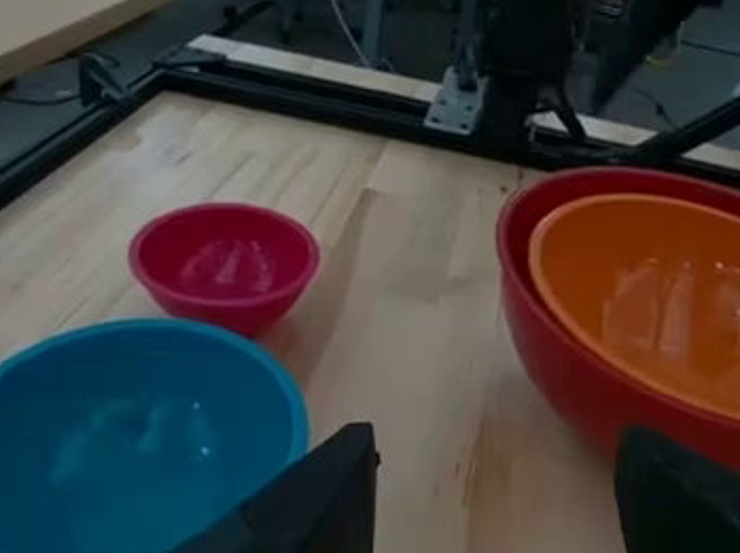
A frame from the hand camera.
Compute the distance along the gripper's forward axis from the finger tips to the blue bowl located at <130, 426>.
Roughly 9.0 inches ahead of the tips.
Compute the distance along the gripper's forward axis from the finger tips to the orange bowl located at <705, 304>.
Roughly 14.1 inches ahead of the tips.
Left or right: where is the blue bowl located at <130, 426> relative to the jaws?
Left, judging by the image.
Could you work out how far sideways the hand needs to shift to line up with the orange bowl located at <705, 304>?
6.5 inches to the right, approximately.
